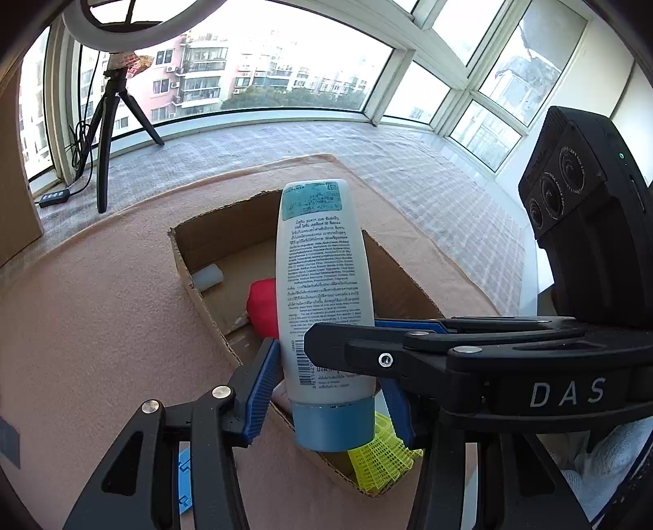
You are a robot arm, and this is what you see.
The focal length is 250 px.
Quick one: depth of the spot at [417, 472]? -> about 0.193 m
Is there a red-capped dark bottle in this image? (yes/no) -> no
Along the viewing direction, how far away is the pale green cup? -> not in the image
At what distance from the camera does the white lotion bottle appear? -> about 0.115 m
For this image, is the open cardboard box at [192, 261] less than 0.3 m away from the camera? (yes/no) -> yes
